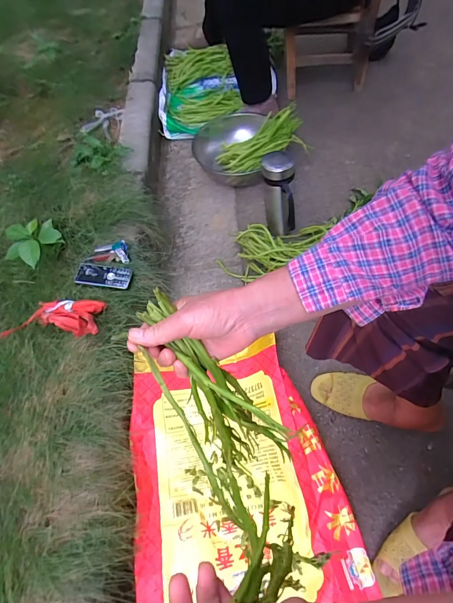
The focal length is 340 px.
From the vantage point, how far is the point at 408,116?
4.317ft

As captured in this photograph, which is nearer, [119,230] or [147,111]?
[119,230]

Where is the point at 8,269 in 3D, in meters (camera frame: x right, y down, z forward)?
(-0.570, -0.082, 0.974)

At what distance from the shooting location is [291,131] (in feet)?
3.577

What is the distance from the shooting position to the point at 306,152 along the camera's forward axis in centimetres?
112.7

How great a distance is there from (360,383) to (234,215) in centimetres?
65.8

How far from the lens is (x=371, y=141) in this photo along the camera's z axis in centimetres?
122.4

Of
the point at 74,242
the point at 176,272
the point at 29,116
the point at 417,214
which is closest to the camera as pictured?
the point at 417,214

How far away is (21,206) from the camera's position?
3.698 ft

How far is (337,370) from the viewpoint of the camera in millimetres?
775

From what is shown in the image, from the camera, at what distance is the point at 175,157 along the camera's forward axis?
4.231 ft

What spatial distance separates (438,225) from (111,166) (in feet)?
3.292

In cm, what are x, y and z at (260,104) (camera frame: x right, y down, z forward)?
(12.8, -68.1, 122.7)

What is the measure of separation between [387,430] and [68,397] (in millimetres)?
648

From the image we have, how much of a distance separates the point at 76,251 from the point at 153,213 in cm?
22.3

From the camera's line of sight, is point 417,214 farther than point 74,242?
No

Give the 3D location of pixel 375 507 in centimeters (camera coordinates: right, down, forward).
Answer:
(29.5, 40.6, 62.1)

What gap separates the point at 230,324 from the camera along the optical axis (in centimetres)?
33.5

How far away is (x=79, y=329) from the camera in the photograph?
2.240 ft

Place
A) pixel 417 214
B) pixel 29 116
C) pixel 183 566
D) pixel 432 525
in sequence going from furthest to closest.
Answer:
pixel 29 116 > pixel 183 566 > pixel 432 525 > pixel 417 214

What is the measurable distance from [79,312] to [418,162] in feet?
3.658

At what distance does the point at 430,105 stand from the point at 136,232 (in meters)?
1.263

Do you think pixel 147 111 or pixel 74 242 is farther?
pixel 147 111
